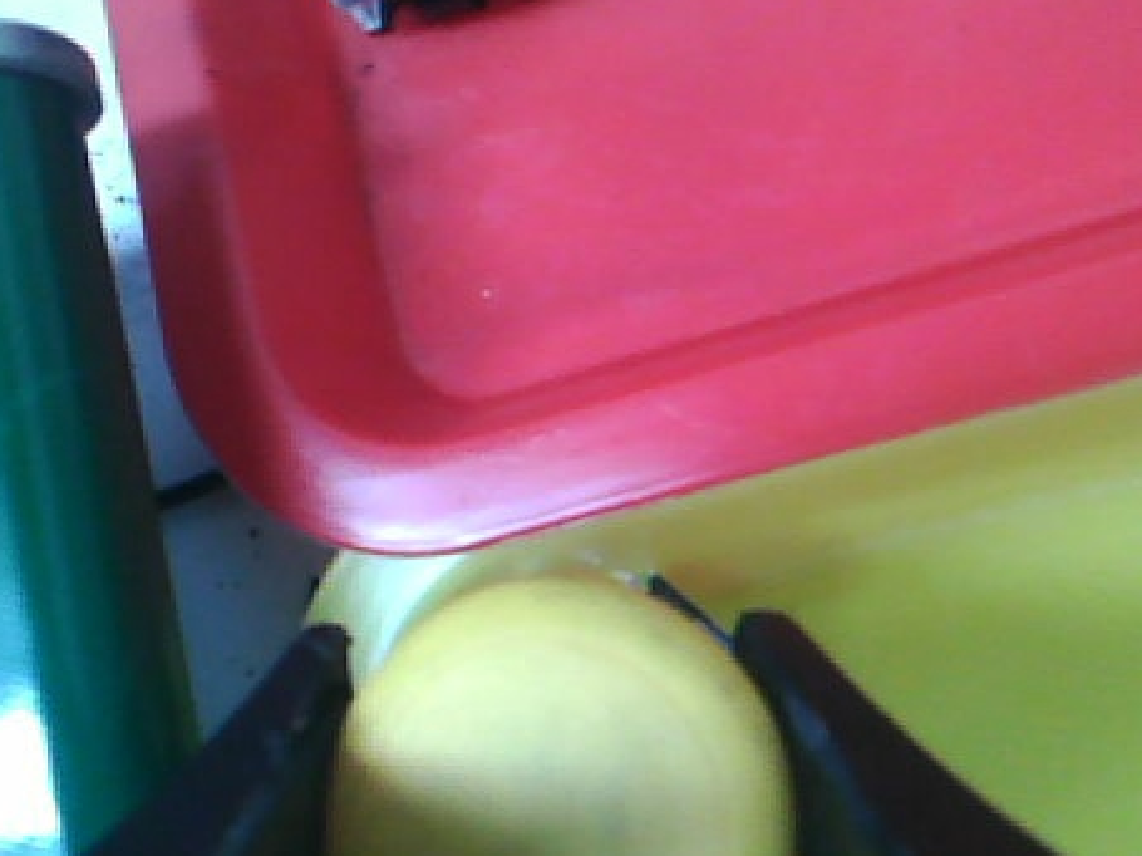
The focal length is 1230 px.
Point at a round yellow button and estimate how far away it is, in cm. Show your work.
Pixel: (560, 812)
Edges: (332, 793), (791, 793)
Size in pixels = 791 - 332 = 459 px
Real size ~ 3.3 cm
Distance = focal length * real size / size in pixels = 1230 * 3.3 / 459 = 8.8 cm
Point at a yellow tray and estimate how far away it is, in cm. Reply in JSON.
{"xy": [1098, 636], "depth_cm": 16.3}
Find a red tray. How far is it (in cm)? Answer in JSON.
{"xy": [796, 134], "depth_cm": 18.3}
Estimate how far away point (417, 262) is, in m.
0.192
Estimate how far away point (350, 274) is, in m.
0.183
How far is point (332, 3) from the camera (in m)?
0.202
